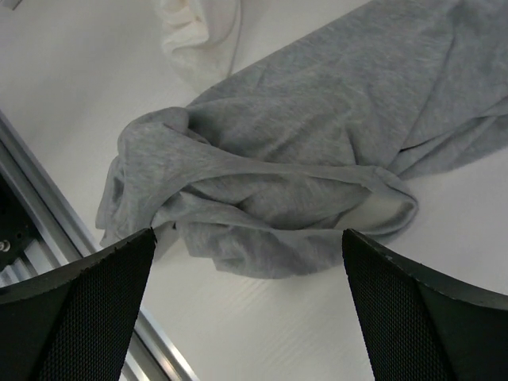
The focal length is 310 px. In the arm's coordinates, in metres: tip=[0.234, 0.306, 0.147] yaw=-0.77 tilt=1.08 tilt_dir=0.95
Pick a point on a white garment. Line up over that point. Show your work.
White garment: pixel (200, 28)
Where the gripper would land: (282, 242)
Error right in the picture ~ -0.073 m
Error up in the picture ~ 0.197 m
Picture right, in the arm's axes = (cos(yaw), sin(yaw)) = (cos(-0.77), sin(-0.77)) = (0.718, -0.696)
Picture up, in the arm's axes = (-sin(yaw), cos(yaw)) = (0.696, 0.718)
Move = error right * picture right + error up * picture up = -0.073 * (0.718, -0.696) + 0.197 * (0.696, 0.718) = (0.085, 0.192) m
Target = tip + move = (0.234, 0.306) + (0.085, 0.192) = (0.319, 0.498) m
Length of the move = sqrt(0.085**2 + 0.192**2) = 0.210 m
Lined up before moving (within 0.02 m)? 0.210 >= 0.02, so no
